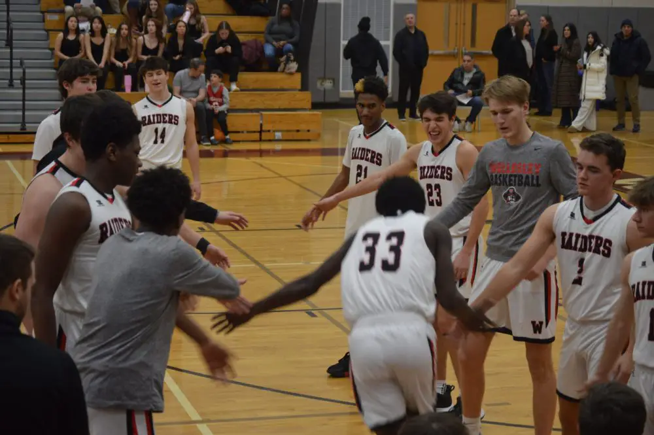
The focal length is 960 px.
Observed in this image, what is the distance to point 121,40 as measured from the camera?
1944 centimetres

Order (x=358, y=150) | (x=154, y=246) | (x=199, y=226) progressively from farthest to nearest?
1. (x=199, y=226)
2. (x=358, y=150)
3. (x=154, y=246)

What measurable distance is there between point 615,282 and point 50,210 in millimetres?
2743

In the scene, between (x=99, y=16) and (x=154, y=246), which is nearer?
(x=154, y=246)

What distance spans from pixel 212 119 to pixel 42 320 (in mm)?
15598

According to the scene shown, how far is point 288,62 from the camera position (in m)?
20.9

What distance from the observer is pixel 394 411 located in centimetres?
415

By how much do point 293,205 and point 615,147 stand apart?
352 inches

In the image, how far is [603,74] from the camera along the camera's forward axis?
72.4 feet

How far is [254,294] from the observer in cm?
909

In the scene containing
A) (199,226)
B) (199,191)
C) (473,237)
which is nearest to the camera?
(473,237)

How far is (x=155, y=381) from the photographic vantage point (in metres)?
3.80

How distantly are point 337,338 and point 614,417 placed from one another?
4875 mm

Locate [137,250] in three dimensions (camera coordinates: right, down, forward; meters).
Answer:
(-0.73, 0.13, 3.71)

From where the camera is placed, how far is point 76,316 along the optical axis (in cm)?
429

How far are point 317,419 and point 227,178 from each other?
9.65 m

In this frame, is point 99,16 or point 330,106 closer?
point 99,16

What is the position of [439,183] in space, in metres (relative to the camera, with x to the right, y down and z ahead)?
(0.77, -0.23, 6.57)

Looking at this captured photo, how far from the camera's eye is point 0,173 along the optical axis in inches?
608

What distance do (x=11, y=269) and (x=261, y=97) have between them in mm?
17627

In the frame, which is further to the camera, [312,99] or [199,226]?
[312,99]

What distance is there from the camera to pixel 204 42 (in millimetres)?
21141

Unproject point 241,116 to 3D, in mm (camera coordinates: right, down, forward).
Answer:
(-1764, -2095, 19906)
